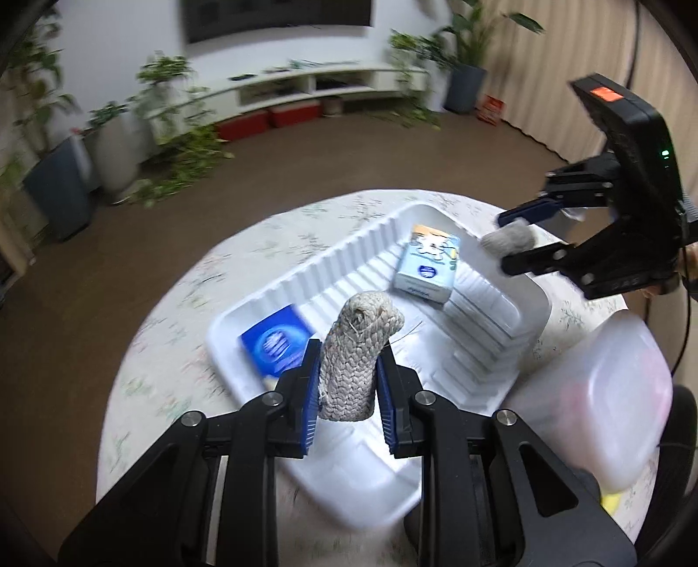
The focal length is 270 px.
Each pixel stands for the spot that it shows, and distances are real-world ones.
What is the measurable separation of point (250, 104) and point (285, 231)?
4.970ft

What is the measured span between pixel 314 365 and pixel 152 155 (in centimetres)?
181.7

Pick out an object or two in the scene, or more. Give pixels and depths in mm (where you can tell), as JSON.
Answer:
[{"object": "translucent plastic container", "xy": [611, 393]}, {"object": "white ribbed tray", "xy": [332, 279], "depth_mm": 248}, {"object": "grey knitted roll", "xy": [355, 349], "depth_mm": 99}]

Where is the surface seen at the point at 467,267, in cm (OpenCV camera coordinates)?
(13.0, -1.2, 27.1)

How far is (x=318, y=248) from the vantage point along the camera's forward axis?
0.917 feet

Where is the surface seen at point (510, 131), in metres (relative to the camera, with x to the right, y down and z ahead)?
(1.613, -1.452, 2.001)

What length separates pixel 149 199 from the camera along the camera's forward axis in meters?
1.098

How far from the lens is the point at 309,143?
4.630ft

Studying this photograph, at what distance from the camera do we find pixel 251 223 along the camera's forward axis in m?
0.992

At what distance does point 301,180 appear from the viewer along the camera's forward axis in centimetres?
116.8

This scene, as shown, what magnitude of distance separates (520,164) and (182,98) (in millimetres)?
2184

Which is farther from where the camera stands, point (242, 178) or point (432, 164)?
point (432, 164)

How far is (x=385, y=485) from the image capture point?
145 millimetres

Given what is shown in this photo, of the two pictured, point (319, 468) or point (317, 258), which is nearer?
point (319, 468)

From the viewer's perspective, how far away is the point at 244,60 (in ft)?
3.927

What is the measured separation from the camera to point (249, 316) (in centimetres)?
20.5

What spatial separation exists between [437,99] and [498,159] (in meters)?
0.853

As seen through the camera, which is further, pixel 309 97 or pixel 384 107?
pixel 384 107
